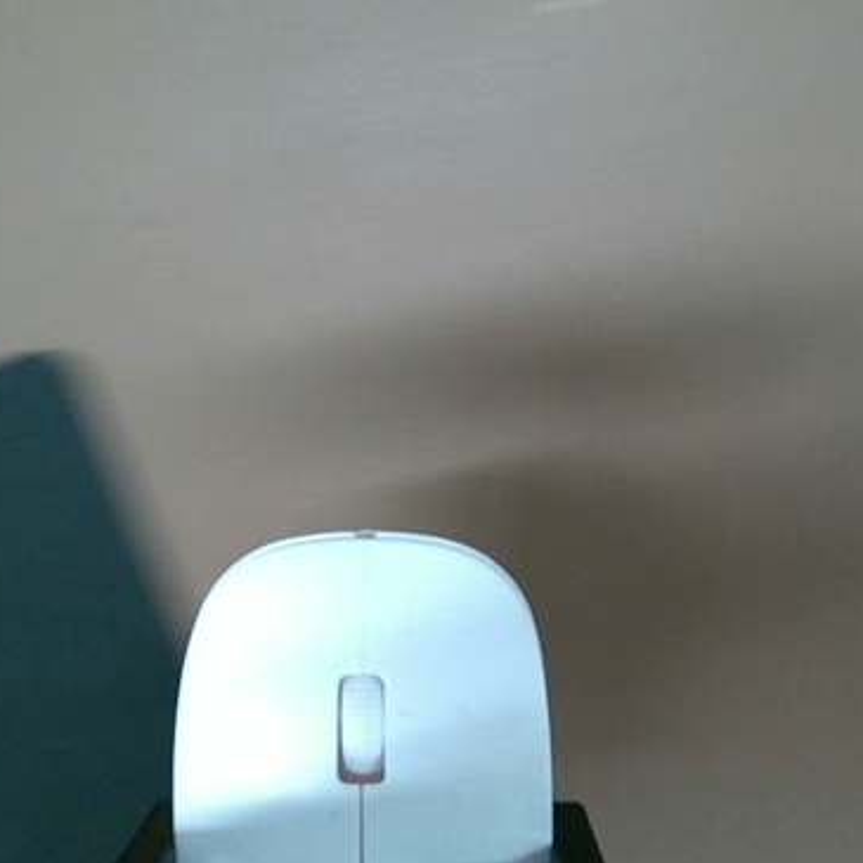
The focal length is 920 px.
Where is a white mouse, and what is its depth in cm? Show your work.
Pixel: (362, 774)
Edges: (173, 794), (552, 794)
Apparent span = 552 - 173 = 379 px
True span: about 5.8 cm
Depth = focal length * true span / apparent span = 920 * 5.8 / 379 = 14.1 cm
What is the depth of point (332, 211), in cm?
24.0
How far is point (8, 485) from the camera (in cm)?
26.9
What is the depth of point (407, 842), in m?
0.141
